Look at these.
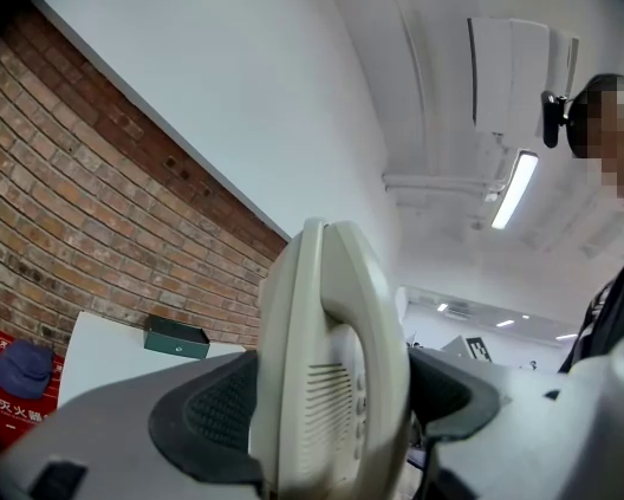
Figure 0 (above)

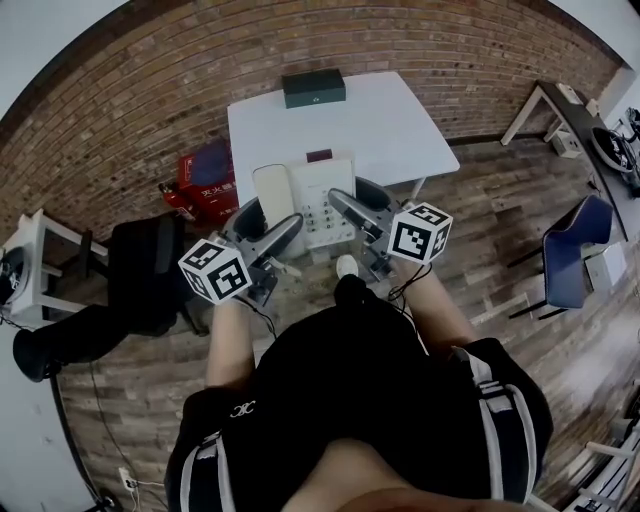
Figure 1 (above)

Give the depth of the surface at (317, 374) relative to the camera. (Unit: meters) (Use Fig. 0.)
0.06 m.
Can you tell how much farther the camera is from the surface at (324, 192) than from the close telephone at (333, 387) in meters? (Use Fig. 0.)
1.09 m.
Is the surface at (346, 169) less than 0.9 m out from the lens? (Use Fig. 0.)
No.
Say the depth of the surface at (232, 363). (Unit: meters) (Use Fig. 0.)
0.06 m.
